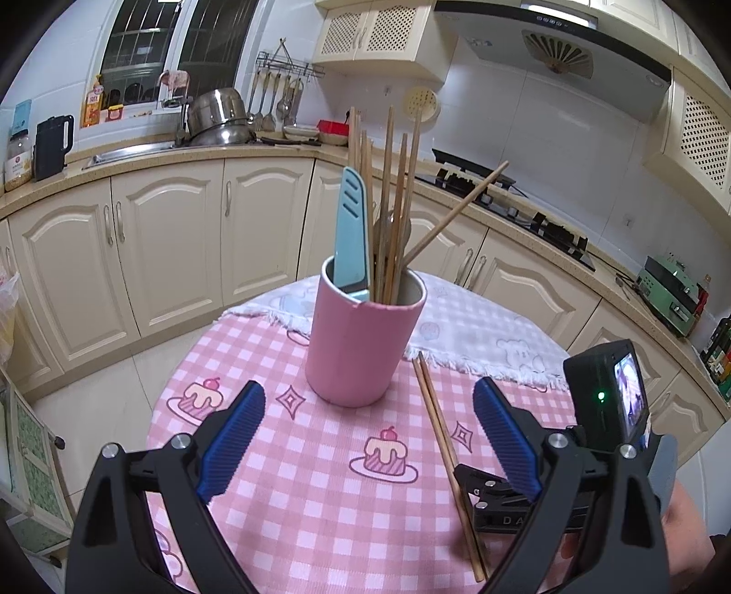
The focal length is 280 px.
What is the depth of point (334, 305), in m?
0.185
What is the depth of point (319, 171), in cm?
113.0
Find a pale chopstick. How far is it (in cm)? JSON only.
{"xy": [470, 198], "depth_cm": 21.5}
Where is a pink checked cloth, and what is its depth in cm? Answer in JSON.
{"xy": [305, 518], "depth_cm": 14.6}
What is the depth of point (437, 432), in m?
0.231
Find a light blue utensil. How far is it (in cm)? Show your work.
Position in the image: (351, 271)
Endpoints: (336, 232), (367, 234)
Span in the image = sqrt((367 - 336)**2 + (234 - 232)**2) = 31 px
Physical span ~ 2.5 cm
Distance from the camera = focal length * physical span / span in the image = 280 * 2.5 / 31 = 22.6 cm
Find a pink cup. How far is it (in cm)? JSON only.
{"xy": [359, 341], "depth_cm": 19.1}
